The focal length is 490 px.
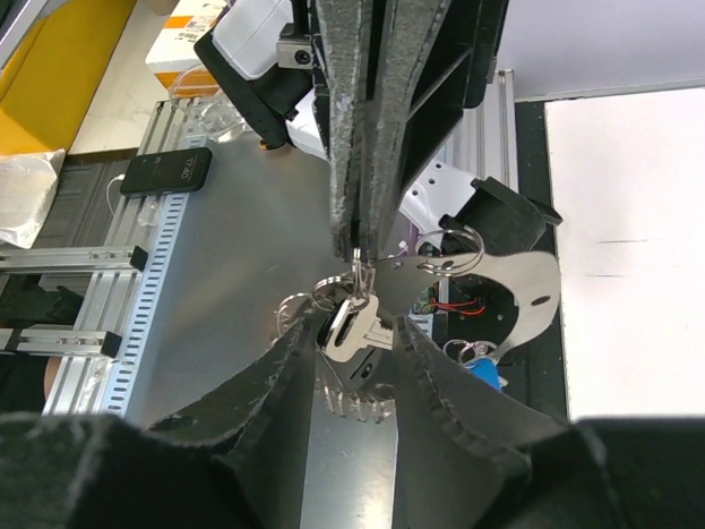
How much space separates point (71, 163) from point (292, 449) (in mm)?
2350

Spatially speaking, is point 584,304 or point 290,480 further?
point 584,304

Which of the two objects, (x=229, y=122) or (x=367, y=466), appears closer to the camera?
(x=367, y=466)

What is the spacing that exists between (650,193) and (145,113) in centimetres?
200.3

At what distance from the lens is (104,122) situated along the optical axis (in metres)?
2.104

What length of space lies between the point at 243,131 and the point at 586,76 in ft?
1.617

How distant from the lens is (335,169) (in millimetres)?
129

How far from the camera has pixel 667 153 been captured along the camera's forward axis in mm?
554

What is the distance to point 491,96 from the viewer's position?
65.9 centimetres

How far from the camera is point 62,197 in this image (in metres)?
1.999

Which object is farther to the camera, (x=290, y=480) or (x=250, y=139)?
(x=250, y=139)

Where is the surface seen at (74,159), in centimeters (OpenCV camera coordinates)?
(-118.2, -44.6, 207.4)

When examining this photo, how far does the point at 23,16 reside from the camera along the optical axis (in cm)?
31.7

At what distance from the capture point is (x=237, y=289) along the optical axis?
626mm

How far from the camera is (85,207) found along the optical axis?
1.930 meters

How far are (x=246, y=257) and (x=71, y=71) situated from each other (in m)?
1.991

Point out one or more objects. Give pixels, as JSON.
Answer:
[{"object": "silver key", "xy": [352, 326]}, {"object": "blue-headed key", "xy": [484, 374]}]

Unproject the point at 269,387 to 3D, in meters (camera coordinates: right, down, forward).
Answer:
(-0.015, 0.023, 0.090)
